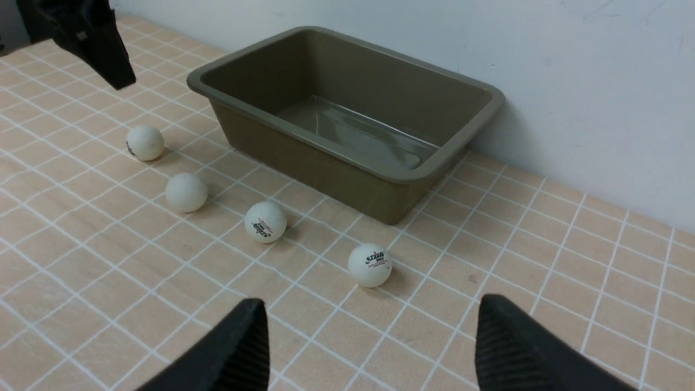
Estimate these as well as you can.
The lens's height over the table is 34.7 cm.
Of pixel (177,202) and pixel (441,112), pixel (177,202) is lower.
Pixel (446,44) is 11.8 cm above the table.
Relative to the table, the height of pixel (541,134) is 4.9 cm.
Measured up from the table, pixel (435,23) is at 13.8 cm.
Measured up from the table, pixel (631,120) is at 9.7 cm.
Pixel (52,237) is 0.0 cm above the table.
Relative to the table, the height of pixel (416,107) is 4.2 cm.
